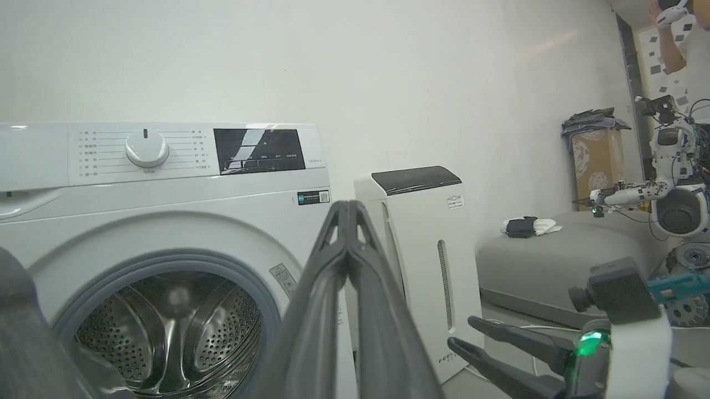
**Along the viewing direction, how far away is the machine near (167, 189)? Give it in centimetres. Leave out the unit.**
40.7

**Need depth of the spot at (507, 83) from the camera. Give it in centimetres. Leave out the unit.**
160.2

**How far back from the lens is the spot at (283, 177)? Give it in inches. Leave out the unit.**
19.6

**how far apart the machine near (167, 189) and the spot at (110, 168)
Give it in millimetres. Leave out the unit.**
78

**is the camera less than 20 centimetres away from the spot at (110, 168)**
no

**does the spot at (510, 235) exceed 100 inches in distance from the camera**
no

